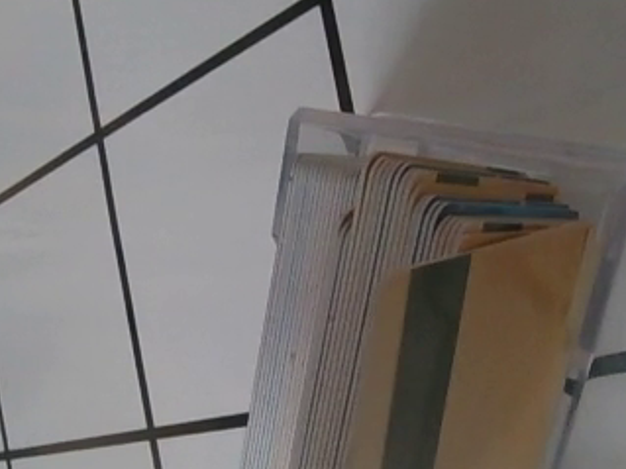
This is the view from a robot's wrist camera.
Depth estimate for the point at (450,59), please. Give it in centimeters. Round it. Around 17 centimeters
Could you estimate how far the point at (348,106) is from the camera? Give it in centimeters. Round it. Around 19 centimeters
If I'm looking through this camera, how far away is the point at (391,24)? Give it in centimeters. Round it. Around 18 centimeters
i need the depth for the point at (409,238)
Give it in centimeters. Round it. Around 9 centimeters
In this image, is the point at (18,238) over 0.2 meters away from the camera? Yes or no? Yes
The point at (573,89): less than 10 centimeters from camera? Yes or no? No
